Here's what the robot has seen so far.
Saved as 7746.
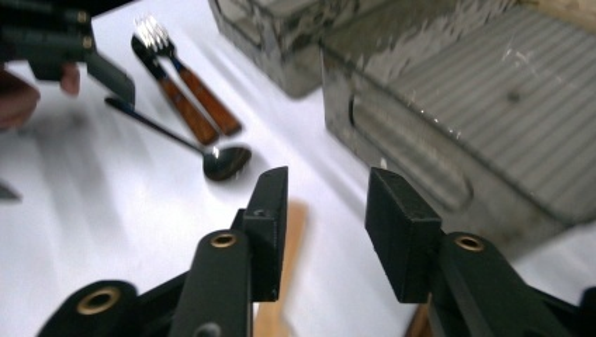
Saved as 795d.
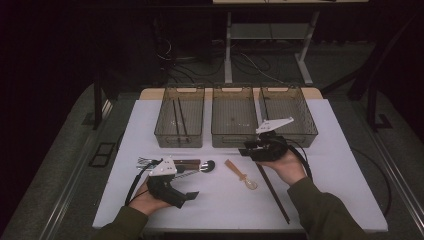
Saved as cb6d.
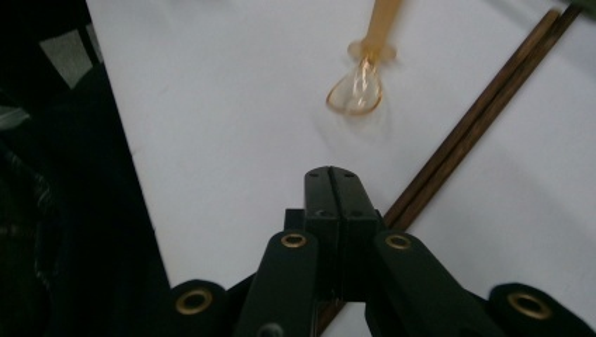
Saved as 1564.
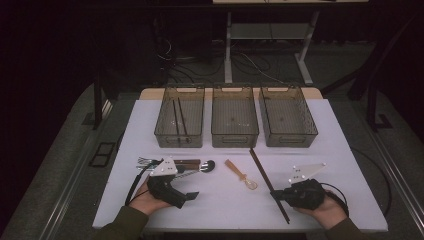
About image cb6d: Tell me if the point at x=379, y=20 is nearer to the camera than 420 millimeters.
yes
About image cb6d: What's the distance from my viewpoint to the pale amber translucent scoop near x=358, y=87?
Measured from the camera, the pale amber translucent scoop near x=358, y=87 is 168 millimeters away.
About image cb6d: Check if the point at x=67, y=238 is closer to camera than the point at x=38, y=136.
yes
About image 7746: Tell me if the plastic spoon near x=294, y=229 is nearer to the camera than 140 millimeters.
no
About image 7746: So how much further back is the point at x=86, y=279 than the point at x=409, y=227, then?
The extra depth of the point at x=86, y=279 over the point at x=409, y=227 is 127 millimeters.
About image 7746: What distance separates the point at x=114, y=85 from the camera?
The camera depth at the point at x=114, y=85 is 221 millimeters.
